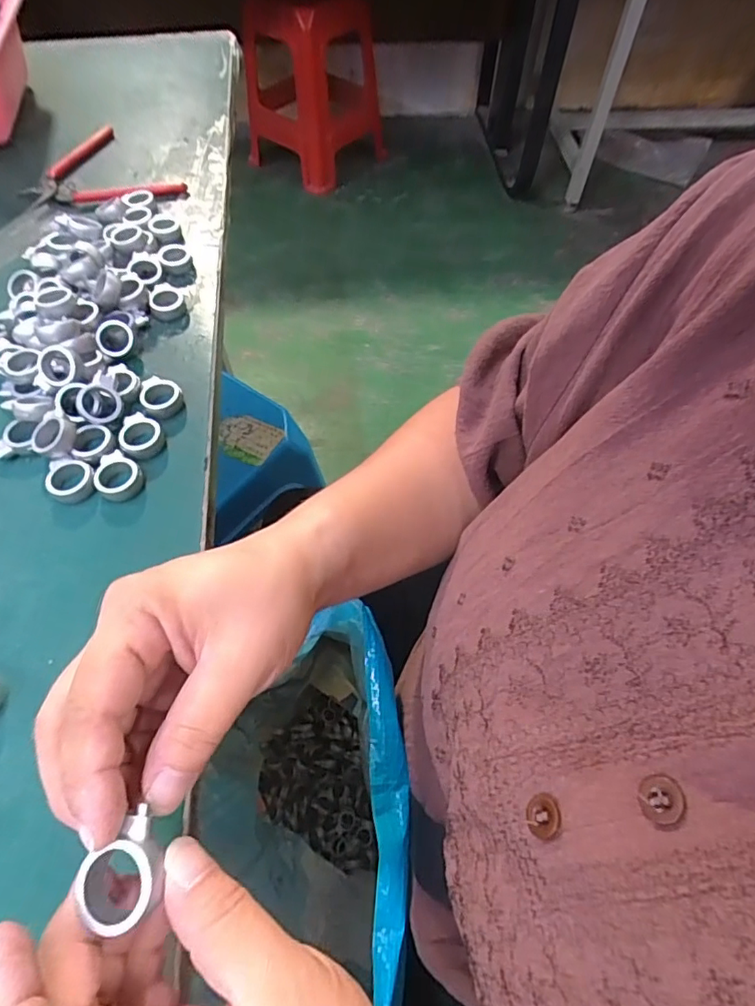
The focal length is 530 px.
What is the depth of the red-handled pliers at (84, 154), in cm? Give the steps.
Edge pixels: (25, 195), (184, 181)
True span across the view ≈ 14.7 cm
Span in pixels = √((184 - 25)² + (195 - 181)²) = 160 px
Depth = focal length · true span / span in pixels = 530 · 14.7 / 160 = 48.7 cm
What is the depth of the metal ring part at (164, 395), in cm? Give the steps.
Edge pixels: (139, 398), (184, 398)
True span across the view ≈ 3.0 cm
Span in pixels = 184 - 139 = 45 px
Depth = focal length · true span / span in pixels = 530 · 3.0 / 45 = 35.3 cm
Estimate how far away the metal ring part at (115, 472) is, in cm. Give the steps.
Edge pixels: (117, 450), (117, 502)
True span across the view ≈ 3.1 cm
Span in pixels = 502 - 450 = 52 px
Depth = focal length · true span / span in pixels = 530 · 3.1 / 52 = 31.6 cm
